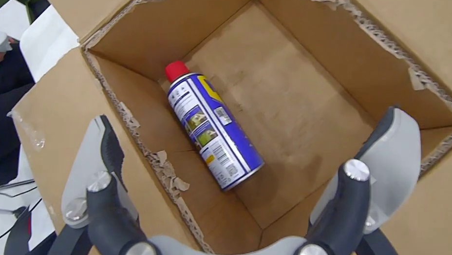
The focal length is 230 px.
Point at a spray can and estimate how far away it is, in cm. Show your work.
Location: (227, 150)
Opposite edges: (188, 134), (227, 108)
Apparent size = √((227 - 188)² + (134 - 108)²) = 47 px
True size ≈ 6.2 cm
Depth = focal length · true size / apparent size = 230 · 6.2 / 47 = 30.3 cm
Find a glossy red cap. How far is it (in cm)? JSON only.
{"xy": [175, 70], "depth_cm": 34.0}
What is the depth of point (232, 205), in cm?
29.6
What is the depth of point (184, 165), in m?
0.267
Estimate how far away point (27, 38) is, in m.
0.483
